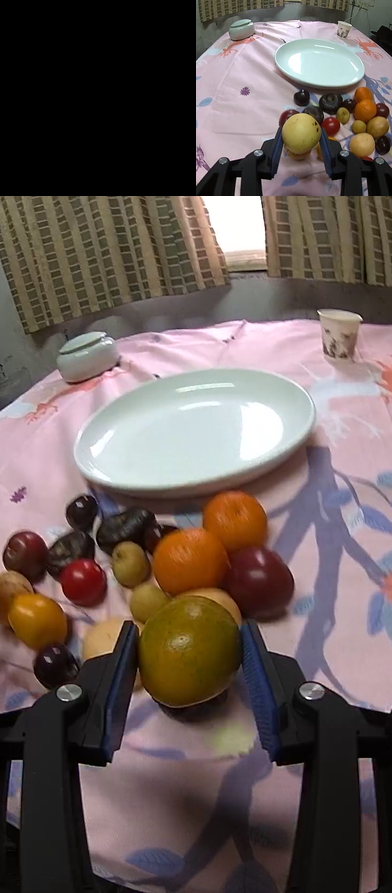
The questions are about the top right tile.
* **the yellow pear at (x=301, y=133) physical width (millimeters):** 35
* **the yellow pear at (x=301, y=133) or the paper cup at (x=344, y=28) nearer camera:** yellow pear
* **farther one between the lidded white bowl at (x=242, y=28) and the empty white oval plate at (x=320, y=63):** lidded white bowl
